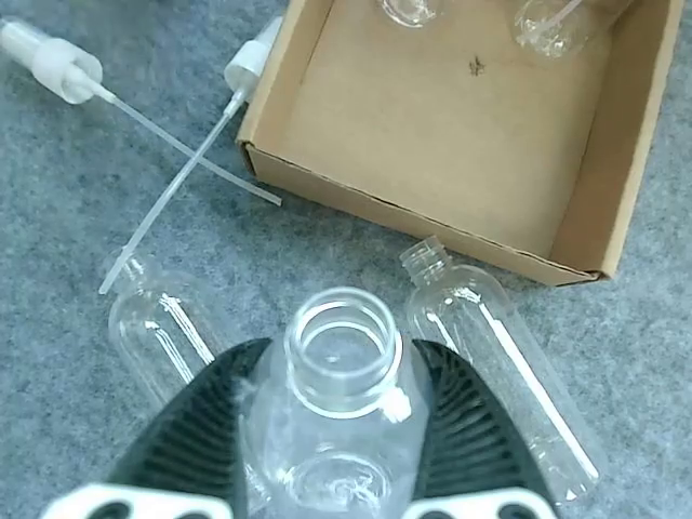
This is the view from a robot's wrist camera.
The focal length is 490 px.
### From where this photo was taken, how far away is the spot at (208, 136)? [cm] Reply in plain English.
The spot at (208, 136) sits about 22.6 cm away.

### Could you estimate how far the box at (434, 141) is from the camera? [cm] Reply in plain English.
About 23.4 cm.

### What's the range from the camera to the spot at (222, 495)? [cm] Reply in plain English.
Estimated at 8.1 cm.

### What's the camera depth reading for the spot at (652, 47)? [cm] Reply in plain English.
21.2 cm.

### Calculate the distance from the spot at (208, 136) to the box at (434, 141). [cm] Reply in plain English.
Somewhere around 10.6 cm.

